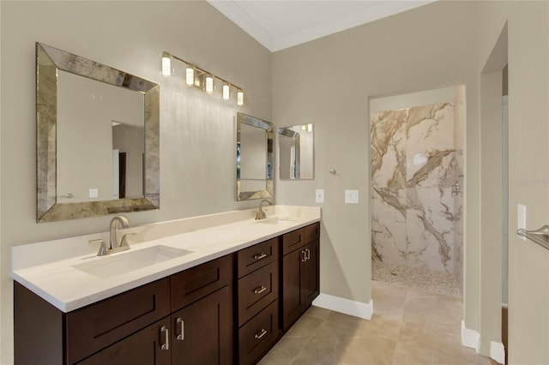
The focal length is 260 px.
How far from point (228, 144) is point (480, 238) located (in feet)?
6.91

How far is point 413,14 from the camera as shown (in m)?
2.23

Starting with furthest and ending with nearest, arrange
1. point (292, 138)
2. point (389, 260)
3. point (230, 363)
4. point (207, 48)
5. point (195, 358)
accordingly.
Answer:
point (389, 260) > point (292, 138) > point (207, 48) > point (230, 363) > point (195, 358)

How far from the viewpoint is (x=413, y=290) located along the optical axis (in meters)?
3.04

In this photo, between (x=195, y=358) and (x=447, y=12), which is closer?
(x=195, y=358)

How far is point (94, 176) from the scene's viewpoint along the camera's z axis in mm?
1438

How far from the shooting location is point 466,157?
2.03m

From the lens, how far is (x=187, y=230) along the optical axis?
1908 mm

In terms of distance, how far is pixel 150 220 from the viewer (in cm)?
170

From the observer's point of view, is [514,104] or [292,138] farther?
[292,138]

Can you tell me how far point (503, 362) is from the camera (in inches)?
71.8

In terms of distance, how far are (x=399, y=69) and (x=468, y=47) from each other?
1.62 ft

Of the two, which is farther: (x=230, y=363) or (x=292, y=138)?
(x=292, y=138)

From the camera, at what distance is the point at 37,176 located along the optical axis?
122 centimetres

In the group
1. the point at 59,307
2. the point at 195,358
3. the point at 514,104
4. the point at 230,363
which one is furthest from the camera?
the point at 230,363

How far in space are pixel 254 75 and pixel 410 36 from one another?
145 cm

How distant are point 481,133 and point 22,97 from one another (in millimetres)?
2741

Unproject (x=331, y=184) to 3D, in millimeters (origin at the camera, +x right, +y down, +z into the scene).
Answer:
(565, 21, 2580)

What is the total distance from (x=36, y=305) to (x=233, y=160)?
1.63m

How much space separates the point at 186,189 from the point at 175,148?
312mm

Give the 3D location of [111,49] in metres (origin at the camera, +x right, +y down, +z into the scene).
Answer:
(-0.94, -0.77, 1.50)

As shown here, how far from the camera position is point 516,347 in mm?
1048

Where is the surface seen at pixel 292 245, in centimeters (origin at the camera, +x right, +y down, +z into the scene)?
(15, 53, 217)
